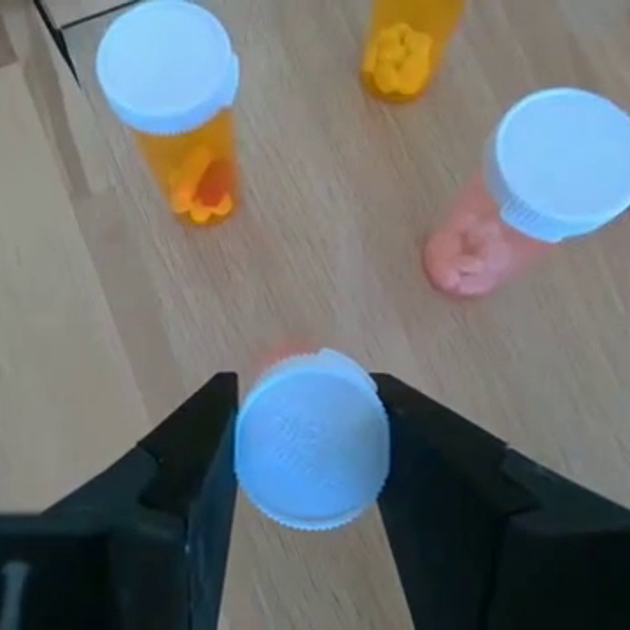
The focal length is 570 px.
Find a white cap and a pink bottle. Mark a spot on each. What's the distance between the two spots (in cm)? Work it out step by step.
White cap: pixel (167, 62), depth ~ 10.4 cm
Pink bottle: pixel (555, 184), depth ~ 9.3 cm
Difference across the image ~ 7.1 cm
Depth difference = 10.4 - 9.3 = 1.1 cm
Straight-line distance = sqrt(difference across the image**2 + depth difference**2) = sqrt(7.1**2 + 1.1**2) = 7.2 cm
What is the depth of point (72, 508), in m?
0.061
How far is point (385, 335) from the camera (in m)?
0.150
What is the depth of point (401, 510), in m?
0.084
